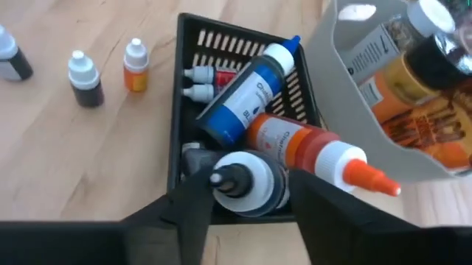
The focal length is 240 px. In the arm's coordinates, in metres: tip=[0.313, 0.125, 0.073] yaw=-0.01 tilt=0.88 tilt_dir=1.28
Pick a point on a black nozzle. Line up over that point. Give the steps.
Black nozzle: at (247, 183)
Spot straight below the gripper: (257, 174)
Gap right in the image ≈ -0.008 m
Gap up in the image ≈ -0.007 m
Image right, in the arm's axes = (cos(yaw), sin(yaw)) = (cos(-0.01), sin(-0.01)) = (1.000, -0.010)
Image up, in the arm's axes = (-sin(yaw), cos(yaw)) = (0.010, 1.000)
Move = gap right · image right + gap up · image up = -0.008 · (1.000, -0.010) + (-0.007) · (0.010, 1.000) = (-0.008, -0.007) m
Goal = tip + move = (0.313, 0.125) + (-0.008, -0.007) = (0.305, 0.118) m
Distance to move = √((-0.008)² + (-0.007)²) = 0.011 m
Lined up before moving (within 0.02 m)? 0.011 < 0.02, so yes
